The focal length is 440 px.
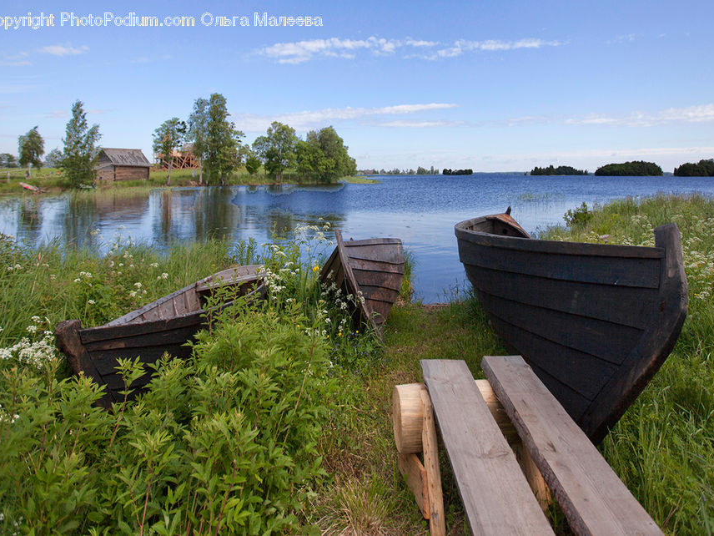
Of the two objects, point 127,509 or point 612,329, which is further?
point 612,329

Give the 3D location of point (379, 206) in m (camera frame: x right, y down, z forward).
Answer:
(1.86, -4.96, 35.59)

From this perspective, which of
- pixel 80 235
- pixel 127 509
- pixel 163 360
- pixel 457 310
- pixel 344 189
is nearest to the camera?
pixel 127 509

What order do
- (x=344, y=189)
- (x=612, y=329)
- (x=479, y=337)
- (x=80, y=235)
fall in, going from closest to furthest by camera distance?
1. (x=612, y=329)
2. (x=479, y=337)
3. (x=80, y=235)
4. (x=344, y=189)

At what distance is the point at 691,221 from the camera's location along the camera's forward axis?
31.3ft

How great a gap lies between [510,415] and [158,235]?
65.0 feet

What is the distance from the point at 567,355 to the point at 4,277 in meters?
6.25

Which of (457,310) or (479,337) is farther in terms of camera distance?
(457,310)

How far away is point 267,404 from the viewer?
2.29m

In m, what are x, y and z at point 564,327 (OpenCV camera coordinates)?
(1.65, 0.48, 3.50)

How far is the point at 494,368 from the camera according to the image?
296cm

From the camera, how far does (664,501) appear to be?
8.26 feet

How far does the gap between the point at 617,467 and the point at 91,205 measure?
35349 millimetres

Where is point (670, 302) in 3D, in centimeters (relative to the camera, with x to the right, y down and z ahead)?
(192, 21, 269)

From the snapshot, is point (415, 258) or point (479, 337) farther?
point (415, 258)

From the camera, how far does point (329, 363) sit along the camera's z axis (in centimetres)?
308

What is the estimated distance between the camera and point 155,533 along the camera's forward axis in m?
1.99

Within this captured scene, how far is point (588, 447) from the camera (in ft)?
7.21

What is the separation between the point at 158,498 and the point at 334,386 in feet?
3.79

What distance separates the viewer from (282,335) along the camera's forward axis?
276cm

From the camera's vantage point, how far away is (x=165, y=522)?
5.87ft

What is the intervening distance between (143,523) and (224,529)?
1.21 ft

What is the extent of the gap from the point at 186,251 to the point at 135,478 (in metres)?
7.13
